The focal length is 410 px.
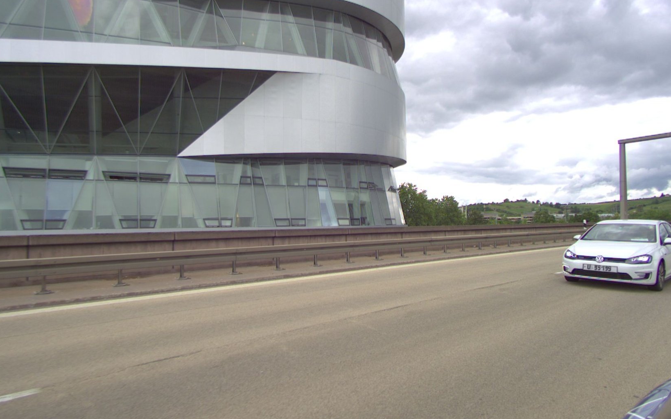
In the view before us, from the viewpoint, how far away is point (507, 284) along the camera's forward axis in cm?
891

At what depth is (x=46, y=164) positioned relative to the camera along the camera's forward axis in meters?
28.3

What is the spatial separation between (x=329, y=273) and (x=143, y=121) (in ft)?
87.1

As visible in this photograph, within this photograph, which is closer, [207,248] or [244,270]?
[207,248]

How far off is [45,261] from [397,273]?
763 cm

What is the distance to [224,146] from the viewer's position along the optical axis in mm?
33893

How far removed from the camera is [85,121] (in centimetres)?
2900

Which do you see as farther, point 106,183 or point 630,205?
point 630,205

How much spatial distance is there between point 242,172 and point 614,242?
2937 centimetres

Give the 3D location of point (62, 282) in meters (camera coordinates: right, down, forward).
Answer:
(-5.76, 1.47, 8.26)

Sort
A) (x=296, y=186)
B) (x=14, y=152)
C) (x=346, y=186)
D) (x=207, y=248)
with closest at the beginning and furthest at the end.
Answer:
(x=207, y=248) → (x=14, y=152) → (x=296, y=186) → (x=346, y=186)

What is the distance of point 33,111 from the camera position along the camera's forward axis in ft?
89.4

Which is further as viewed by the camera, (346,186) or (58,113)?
(346,186)

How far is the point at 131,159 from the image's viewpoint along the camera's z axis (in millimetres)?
31287

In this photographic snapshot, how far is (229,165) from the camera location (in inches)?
1358

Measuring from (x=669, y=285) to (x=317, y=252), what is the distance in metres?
7.98

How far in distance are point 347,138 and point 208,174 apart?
13.1 metres

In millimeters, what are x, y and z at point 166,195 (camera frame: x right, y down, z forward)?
(-13499, -1066, 31679)

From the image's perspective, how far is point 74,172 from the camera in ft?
115

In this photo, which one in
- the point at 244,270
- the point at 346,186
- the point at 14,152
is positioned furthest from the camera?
the point at 346,186

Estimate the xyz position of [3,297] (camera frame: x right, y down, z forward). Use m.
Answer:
(-5.74, 1.47, 6.73)

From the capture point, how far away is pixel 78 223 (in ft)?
92.5

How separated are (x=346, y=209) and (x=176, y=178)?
15386mm
